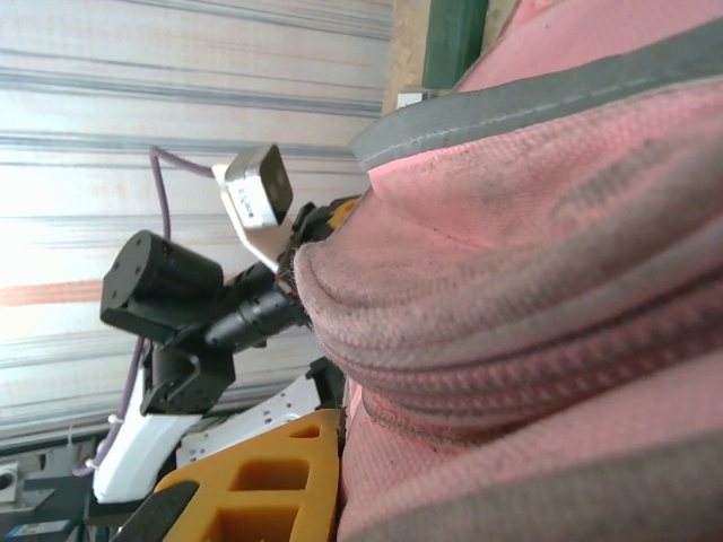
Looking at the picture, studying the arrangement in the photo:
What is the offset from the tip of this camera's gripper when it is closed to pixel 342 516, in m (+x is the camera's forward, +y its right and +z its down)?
(-0.036, -0.004, -0.003)

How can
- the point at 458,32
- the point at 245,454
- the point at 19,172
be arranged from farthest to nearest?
the point at 19,172, the point at 458,32, the point at 245,454

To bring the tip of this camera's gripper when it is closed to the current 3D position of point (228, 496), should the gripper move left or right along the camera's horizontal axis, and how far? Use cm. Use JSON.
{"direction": "left", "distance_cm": 1.9}

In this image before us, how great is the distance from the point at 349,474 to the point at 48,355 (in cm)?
80.9

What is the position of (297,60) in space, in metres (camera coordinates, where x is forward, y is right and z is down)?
(0.652, -0.098, -0.311)

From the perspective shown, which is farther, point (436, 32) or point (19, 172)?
point (19, 172)

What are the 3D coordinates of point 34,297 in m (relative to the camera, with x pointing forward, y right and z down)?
(0.654, -0.493, 0.041)

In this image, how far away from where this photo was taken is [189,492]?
0.061 metres

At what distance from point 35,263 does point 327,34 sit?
0.544 meters

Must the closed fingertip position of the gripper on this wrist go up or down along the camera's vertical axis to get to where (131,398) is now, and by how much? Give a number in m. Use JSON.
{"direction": "down", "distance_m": 0.068}

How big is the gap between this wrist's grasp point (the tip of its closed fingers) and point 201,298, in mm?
231

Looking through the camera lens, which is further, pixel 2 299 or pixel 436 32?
pixel 2 299

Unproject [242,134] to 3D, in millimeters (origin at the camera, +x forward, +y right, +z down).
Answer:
(667, -184, -205)

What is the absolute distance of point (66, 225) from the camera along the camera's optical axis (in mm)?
632

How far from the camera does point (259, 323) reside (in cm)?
29.8

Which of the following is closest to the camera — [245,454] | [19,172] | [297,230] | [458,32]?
[245,454]

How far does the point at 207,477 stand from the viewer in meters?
0.065

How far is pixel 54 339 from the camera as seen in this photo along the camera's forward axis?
68.9 cm

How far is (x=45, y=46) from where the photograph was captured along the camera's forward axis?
0.542 m

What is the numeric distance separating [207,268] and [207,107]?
0.422 meters

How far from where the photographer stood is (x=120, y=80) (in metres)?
0.585

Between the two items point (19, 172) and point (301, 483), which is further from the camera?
point (19, 172)

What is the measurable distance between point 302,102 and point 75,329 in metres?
0.507

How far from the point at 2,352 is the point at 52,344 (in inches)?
2.55

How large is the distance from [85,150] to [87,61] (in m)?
0.115

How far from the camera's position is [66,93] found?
1.866 feet

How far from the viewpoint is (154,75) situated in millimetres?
596
